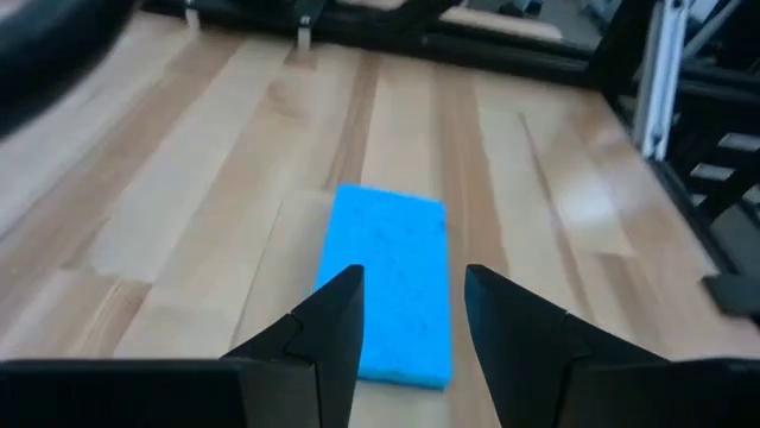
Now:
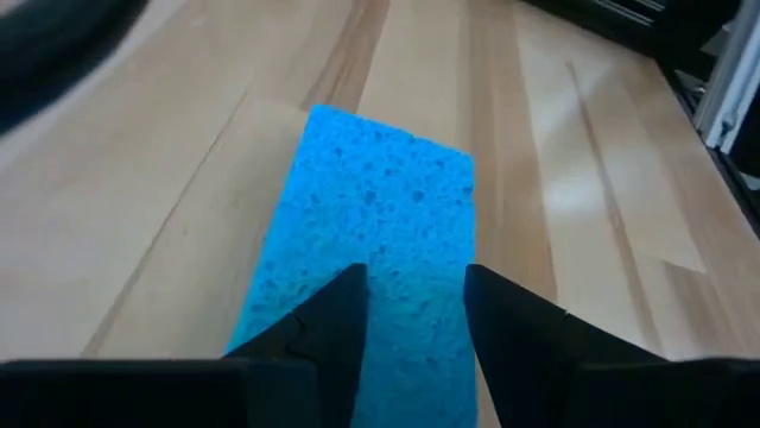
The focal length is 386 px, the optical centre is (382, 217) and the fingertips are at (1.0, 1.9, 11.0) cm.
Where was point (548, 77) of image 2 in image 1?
[504, 129]
